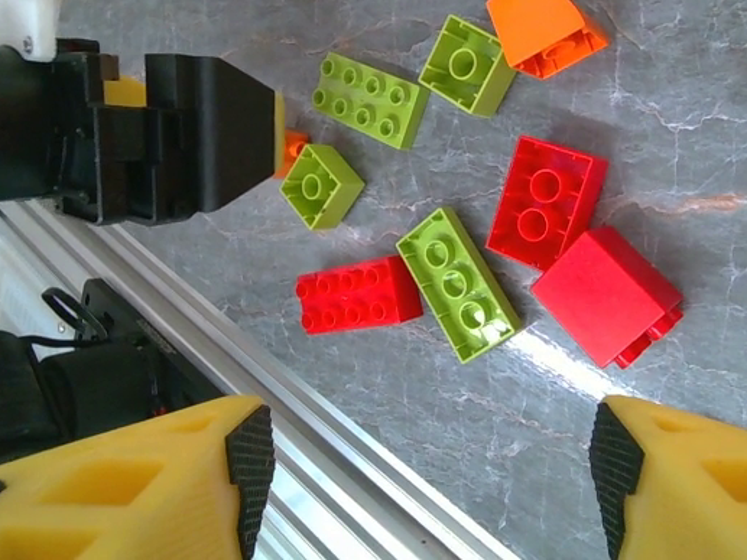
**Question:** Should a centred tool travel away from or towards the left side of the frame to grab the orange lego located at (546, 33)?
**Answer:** away from

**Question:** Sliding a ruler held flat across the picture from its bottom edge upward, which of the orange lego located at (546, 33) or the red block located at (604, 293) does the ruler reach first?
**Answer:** the red block

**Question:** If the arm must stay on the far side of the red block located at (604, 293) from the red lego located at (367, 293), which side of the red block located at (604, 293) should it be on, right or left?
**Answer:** right

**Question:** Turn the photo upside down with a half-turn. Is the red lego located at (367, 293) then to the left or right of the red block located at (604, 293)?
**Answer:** right

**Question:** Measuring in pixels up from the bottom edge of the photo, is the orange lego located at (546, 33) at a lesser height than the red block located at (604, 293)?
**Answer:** no

